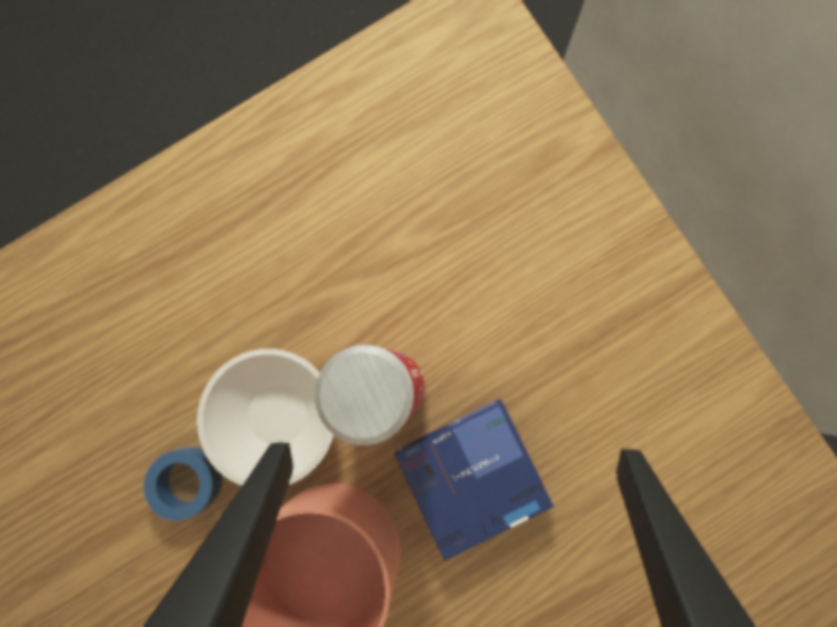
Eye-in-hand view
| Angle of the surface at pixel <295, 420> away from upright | 89 deg |
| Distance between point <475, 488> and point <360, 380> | 5.8 inches |
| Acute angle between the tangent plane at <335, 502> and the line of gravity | 0 deg |
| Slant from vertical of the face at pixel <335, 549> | 90 deg |
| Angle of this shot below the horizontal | 84 deg |
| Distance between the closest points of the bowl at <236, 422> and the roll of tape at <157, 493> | 0.6 inches |
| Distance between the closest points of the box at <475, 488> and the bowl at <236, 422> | 1.8 inches |
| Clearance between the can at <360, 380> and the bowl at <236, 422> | 0.4 inches |
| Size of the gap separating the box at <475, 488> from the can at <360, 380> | 0.7 inches |
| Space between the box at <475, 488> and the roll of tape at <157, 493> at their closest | 5.3 inches |
